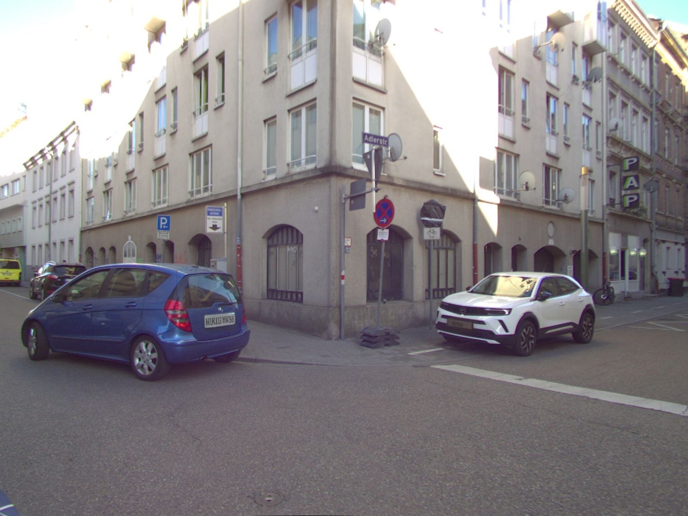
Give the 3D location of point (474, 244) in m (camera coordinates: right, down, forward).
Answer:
(3.80, -0.38, 12.94)

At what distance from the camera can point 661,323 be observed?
14478mm

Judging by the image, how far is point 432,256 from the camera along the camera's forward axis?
1191 centimetres

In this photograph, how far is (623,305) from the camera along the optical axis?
1992cm

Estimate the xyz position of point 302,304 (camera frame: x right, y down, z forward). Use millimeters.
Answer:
(-1004, 1074, 10228)

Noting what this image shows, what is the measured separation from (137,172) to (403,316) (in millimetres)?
13426

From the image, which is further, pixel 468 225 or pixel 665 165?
pixel 665 165

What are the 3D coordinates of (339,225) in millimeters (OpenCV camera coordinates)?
(-121, -680, 9327)

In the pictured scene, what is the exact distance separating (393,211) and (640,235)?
2081 centimetres

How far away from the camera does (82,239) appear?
24.1 meters

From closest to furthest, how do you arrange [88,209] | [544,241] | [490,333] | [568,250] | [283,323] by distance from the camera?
1. [490,333]
2. [283,323]
3. [544,241]
4. [568,250]
5. [88,209]

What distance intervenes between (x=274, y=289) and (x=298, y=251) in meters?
1.41

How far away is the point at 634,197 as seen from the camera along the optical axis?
1954 cm

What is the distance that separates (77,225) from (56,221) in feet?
17.3

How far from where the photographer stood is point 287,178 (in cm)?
1015

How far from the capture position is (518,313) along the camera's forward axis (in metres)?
8.13

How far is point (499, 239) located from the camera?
13.9 m

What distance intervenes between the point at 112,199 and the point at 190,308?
17740 mm

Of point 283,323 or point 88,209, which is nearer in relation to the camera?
point 283,323

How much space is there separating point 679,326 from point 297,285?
11.6 meters

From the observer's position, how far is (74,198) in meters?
25.4

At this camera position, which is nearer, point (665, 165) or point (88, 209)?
point (88, 209)

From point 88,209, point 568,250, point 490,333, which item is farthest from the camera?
point 88,209
